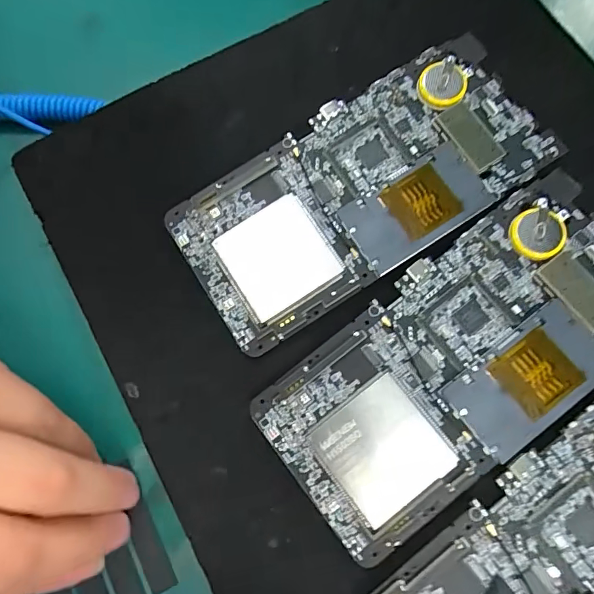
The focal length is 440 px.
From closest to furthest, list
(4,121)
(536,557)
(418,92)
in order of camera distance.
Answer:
1. (536,557)
2. (418,92)
3. (4,121)

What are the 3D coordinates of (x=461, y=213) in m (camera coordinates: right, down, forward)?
(0.066, -0.033, 0.177)

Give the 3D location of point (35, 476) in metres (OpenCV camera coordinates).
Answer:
(-0.077, 0.053, 0.130)

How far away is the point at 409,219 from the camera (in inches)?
7.03

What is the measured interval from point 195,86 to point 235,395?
138 mm

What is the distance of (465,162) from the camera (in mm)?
180

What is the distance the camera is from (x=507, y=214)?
0.582ft

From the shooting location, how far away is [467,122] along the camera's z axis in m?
0.185

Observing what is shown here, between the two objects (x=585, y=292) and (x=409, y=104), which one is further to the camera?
(x=409, y=104)

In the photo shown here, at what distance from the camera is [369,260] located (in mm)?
177

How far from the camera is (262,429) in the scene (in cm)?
17.0

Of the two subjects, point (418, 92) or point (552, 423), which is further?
point (418, 92)

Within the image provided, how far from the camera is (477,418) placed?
160 mm

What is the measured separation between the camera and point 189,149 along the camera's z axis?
0.192 m

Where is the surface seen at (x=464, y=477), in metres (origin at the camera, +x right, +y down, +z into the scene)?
(0.061, 0.065, 0.161)

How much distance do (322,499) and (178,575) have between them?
6.4 centimetres

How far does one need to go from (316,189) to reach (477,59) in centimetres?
9.0

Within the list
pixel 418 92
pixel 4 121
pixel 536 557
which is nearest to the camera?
pixel 536 557

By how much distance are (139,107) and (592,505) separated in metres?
0.240

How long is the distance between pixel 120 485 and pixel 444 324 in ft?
0.447

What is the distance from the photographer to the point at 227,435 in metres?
0.176

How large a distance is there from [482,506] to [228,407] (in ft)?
0.327

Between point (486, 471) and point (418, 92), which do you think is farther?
point (418, 92)
